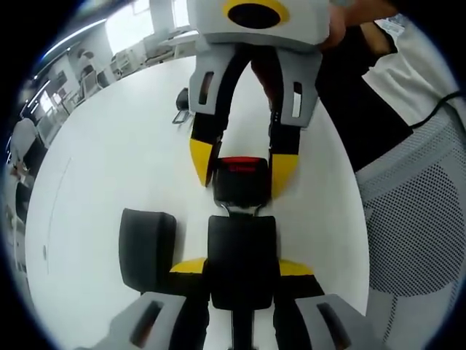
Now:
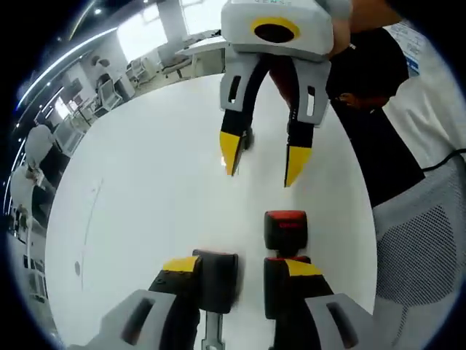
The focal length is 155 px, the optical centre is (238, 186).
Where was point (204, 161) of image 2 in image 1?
[161, 123]
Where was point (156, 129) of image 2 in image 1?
[125, 103]
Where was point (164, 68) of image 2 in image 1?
[147, 60]
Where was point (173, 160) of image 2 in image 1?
[133, 127]
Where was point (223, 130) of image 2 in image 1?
moved
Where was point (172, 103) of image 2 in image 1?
[144, 81]
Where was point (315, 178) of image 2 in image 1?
hidden
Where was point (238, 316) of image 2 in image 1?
hidden
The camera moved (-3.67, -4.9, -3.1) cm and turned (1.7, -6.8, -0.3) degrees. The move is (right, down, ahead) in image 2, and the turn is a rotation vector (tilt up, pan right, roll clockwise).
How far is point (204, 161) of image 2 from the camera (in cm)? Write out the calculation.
Same point in image 1: (161, 123)
Lens distortion: too large to triangulate
Depth by eye ≈ 24.7 cm
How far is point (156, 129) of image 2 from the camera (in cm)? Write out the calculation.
Same point in image 1: (125, 103)
Lens distortion: too large to triangulate
Depth by eye ≈ 31.2 cm
